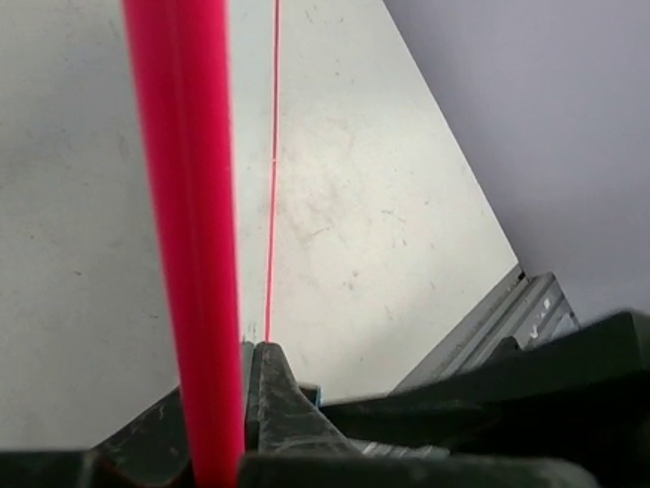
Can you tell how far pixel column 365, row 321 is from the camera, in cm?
About 53.3 centimeters from the camera.
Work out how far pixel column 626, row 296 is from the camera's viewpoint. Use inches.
That's 32.2 inches.
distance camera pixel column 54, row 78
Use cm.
That's 38.7 centimeters.
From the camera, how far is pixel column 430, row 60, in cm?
Roughly 84.4 centimeters.
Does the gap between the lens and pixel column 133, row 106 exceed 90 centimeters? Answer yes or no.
No.
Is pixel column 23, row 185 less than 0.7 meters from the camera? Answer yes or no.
Yes.
